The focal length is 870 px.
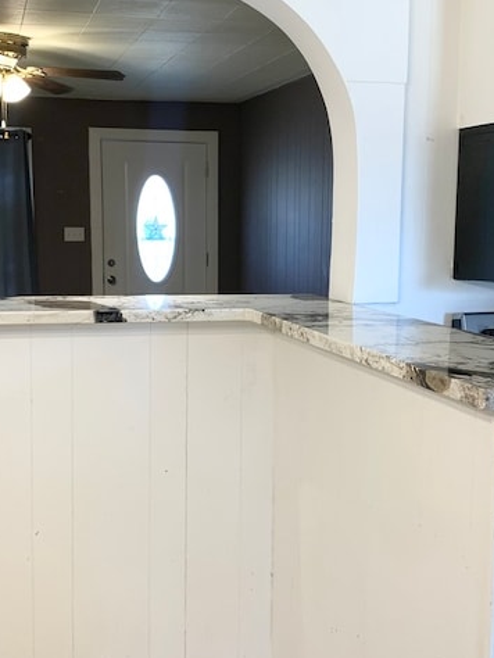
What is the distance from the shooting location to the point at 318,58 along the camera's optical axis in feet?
6.76

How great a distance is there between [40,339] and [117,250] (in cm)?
459

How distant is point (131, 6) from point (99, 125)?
287cm

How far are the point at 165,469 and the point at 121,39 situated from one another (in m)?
2.82

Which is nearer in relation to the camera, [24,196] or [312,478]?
[312,478]

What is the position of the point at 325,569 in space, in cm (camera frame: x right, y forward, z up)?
(16, 182, -50)

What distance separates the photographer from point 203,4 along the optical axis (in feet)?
11.3

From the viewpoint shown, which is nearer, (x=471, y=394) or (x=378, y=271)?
(x=471, y=394)

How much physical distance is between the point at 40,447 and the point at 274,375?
1.87ft

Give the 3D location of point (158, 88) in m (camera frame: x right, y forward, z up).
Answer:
(-0.60, 5.87, 1.63)

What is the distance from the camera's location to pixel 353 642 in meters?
1.67

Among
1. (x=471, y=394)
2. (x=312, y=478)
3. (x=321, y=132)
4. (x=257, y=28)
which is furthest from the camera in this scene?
(x=321, y=132)

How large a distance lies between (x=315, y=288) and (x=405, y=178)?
2844 millimetres

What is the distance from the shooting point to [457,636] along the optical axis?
50.0 inches

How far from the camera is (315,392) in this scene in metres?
1.84

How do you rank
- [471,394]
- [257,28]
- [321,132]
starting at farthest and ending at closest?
[321,132] → [257,28] → [471,394]

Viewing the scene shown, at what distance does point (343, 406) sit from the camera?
1.69m

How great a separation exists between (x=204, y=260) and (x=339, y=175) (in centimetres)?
464

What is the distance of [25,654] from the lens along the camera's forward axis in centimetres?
204

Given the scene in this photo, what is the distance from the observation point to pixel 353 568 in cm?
167

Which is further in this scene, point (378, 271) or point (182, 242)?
point (182, 242)

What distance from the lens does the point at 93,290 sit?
6480mm

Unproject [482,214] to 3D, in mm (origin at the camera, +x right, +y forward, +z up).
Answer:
(548, 2041, 267)
